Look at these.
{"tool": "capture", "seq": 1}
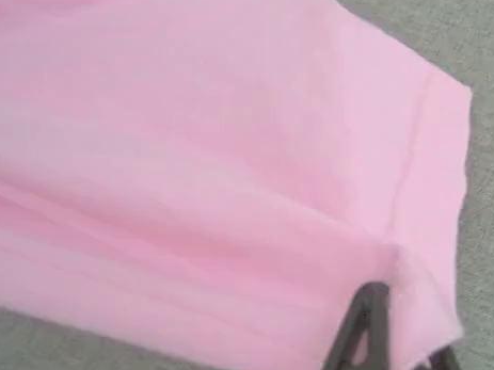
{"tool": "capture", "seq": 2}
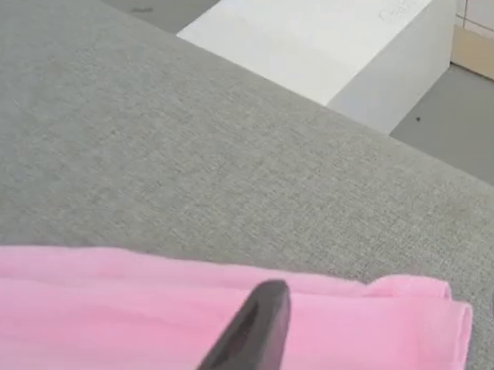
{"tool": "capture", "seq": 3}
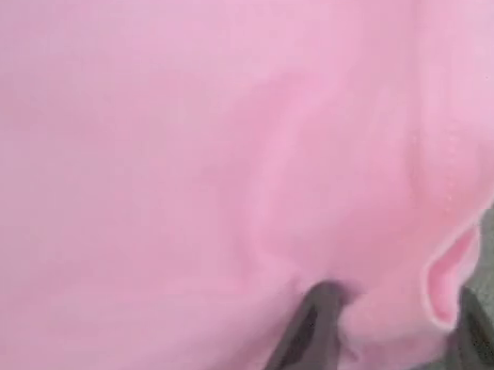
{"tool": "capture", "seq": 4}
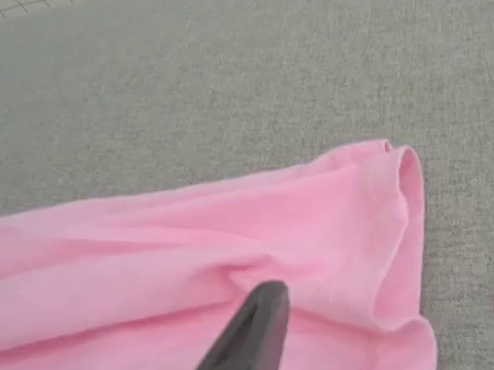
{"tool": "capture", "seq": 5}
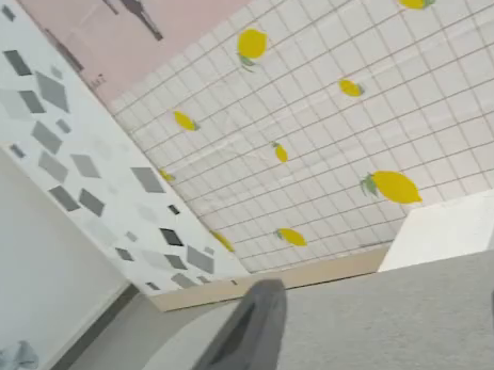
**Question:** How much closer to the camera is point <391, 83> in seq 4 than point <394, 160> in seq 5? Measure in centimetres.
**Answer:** 76.3

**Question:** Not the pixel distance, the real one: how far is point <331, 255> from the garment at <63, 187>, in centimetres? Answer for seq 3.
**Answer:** 5.8

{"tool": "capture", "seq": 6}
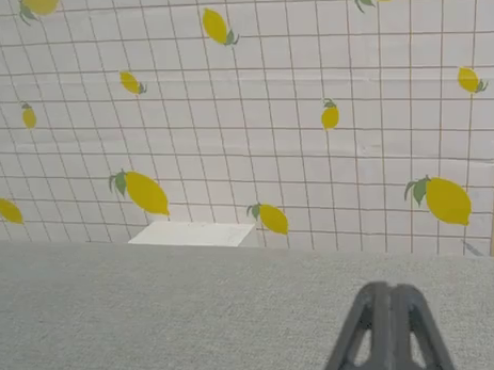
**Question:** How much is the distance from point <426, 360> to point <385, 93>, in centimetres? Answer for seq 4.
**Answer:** 11.4

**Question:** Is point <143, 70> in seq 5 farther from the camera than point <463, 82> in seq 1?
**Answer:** Yep

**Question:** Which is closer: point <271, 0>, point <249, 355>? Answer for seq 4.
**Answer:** point <249, 355>

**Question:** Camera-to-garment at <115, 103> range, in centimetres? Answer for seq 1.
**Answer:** 22.4

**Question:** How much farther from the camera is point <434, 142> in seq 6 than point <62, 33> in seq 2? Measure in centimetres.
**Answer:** 53.2

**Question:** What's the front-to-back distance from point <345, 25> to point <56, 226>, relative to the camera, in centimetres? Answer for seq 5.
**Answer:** 119.3

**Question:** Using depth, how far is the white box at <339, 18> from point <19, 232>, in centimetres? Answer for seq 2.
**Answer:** 50.7

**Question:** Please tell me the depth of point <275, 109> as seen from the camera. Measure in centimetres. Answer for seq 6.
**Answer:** 94.7

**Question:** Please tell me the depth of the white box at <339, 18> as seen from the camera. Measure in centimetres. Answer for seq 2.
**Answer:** 64.5

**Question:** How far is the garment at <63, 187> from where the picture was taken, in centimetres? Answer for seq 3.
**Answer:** 12.0

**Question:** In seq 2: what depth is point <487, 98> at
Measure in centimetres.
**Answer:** 72.9

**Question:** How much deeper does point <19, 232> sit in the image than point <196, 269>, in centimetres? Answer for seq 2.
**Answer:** 3.8

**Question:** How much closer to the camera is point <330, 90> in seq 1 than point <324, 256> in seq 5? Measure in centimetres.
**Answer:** 104.7

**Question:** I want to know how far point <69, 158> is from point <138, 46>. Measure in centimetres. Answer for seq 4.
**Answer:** 8.1

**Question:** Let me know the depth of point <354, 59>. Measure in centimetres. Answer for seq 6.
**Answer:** 86.6

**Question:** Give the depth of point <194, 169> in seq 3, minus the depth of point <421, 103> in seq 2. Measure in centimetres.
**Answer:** -64.4

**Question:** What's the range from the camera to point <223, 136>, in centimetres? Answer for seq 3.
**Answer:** 11.3

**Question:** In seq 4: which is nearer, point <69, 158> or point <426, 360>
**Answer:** point <426, 360>

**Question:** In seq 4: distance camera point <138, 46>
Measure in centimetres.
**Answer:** 30.8

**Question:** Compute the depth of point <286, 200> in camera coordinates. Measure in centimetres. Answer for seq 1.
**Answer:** 17.1

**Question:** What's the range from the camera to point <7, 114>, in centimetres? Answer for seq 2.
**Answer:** 28.4

